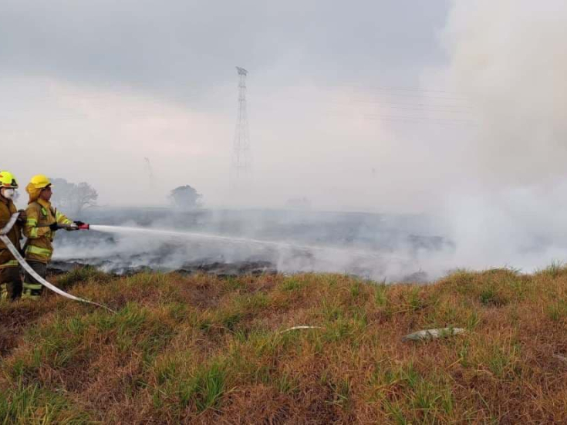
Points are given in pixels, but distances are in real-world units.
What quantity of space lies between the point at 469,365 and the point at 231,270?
1000 centimetres

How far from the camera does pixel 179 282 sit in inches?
327

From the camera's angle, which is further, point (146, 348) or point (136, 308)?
point (136, 308)

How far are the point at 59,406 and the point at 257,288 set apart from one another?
556cm

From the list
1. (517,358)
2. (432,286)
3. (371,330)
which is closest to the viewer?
(517,358)

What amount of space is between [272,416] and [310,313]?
273 cm

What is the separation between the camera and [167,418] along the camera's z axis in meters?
3.33

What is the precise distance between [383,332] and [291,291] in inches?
102

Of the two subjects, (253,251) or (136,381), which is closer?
(136,381)

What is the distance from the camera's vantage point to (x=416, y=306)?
6.34 metres

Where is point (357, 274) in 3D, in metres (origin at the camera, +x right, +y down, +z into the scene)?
(2.56, 2.19, 14.26)

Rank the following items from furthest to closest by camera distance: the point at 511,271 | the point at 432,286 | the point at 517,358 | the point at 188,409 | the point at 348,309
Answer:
the point at 511,271 → the point at 432,286 → the point at 348,309 → the point at 517,358 → the point at 188,409

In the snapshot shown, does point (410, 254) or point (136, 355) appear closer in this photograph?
point (136, 355)

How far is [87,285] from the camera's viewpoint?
7578 mm

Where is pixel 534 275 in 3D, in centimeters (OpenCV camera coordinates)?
(530, 135, 899)

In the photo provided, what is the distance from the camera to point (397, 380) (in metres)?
3.70

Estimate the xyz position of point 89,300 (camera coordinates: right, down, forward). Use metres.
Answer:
(-3.34, 1.52, 6.53)

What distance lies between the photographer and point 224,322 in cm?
595

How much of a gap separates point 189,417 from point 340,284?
4885 mm

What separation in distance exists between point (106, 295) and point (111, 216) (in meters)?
60.8

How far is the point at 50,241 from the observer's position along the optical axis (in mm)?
7255

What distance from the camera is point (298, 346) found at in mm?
4461

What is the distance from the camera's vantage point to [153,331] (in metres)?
5.16
